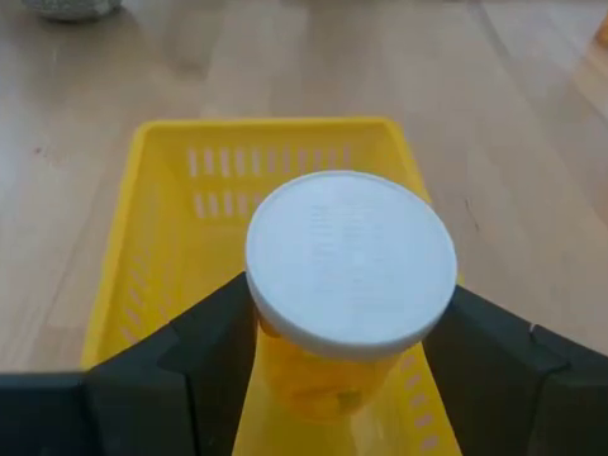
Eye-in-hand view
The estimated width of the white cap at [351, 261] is 42 mm.
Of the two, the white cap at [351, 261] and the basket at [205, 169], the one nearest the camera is the white cap.
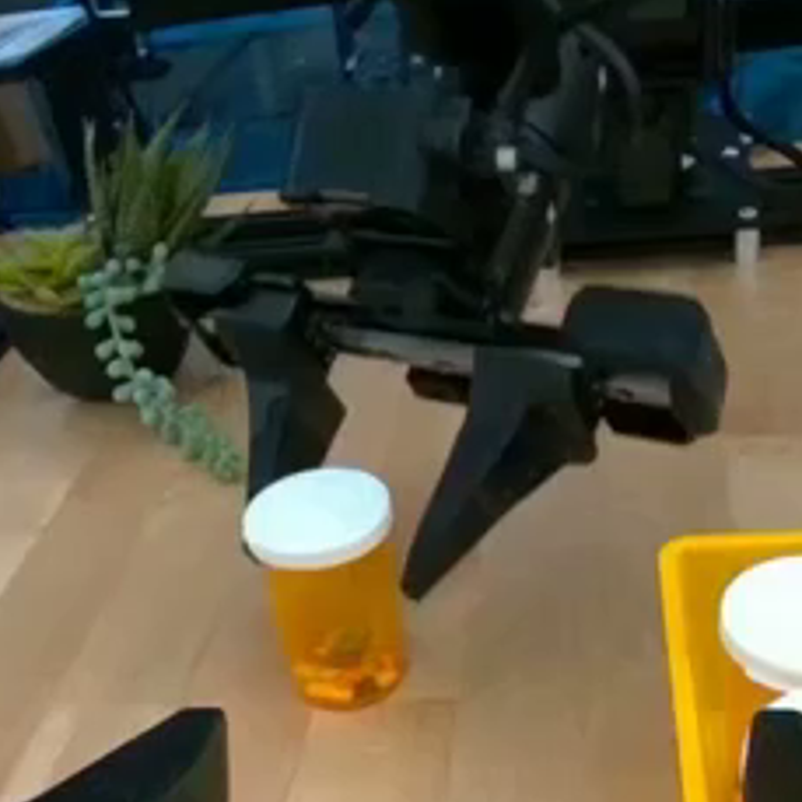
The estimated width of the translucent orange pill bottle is 38 mm.
